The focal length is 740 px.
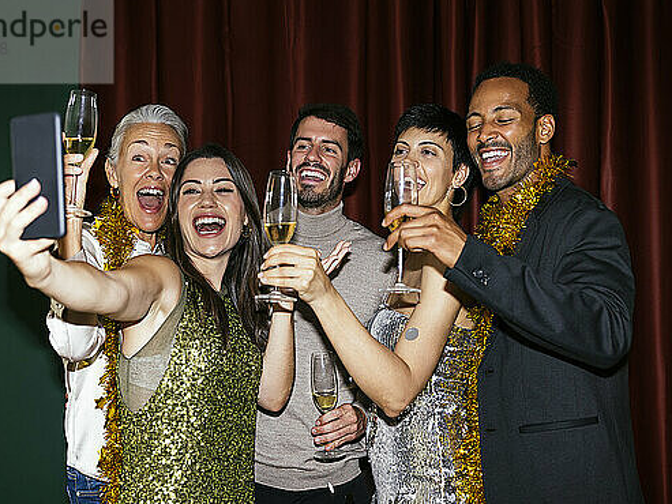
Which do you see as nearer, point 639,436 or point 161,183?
point 161,183

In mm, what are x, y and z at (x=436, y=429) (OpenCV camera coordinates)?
(265, 468, 1959)

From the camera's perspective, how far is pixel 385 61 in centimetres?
314

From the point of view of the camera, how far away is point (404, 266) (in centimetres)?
227

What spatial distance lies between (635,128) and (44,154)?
249 cm

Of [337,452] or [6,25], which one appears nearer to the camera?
[337,452]

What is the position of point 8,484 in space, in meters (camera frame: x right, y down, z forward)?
(-1.53, 1.09, 3.44)

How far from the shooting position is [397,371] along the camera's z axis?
5.84 ft

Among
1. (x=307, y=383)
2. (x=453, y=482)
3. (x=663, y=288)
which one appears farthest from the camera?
(x=663, y=288)

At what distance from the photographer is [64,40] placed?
137 inches

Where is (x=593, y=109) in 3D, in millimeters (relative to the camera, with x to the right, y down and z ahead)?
(1022, -565, 2981)

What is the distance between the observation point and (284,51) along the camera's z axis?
319cm

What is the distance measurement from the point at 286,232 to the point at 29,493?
250 cm

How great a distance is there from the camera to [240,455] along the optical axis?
185 centimetres

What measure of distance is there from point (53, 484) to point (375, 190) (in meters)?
2.01

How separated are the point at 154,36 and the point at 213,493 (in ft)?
7.12

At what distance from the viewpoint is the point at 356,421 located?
7.35 feet

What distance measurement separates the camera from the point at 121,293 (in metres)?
1.53

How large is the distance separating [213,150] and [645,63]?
1.86 meters

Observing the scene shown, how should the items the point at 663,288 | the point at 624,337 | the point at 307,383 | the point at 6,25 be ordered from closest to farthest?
the point at 624,337
the point at 307,383
the point at 663,288
the point at 6,25

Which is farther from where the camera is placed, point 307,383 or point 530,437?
point 307,383

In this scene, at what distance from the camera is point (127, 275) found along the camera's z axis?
1603 millimetres

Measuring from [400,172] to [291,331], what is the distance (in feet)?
1.96
